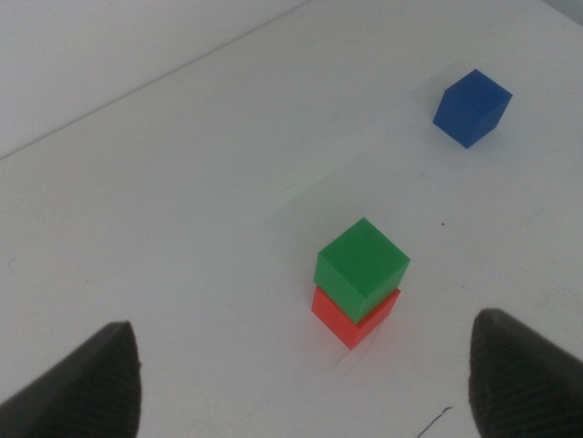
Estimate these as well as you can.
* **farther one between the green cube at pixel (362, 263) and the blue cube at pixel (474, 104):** blue cube
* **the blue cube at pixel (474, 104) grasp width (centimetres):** 6.6
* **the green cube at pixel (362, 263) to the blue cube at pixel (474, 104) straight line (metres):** 0.265
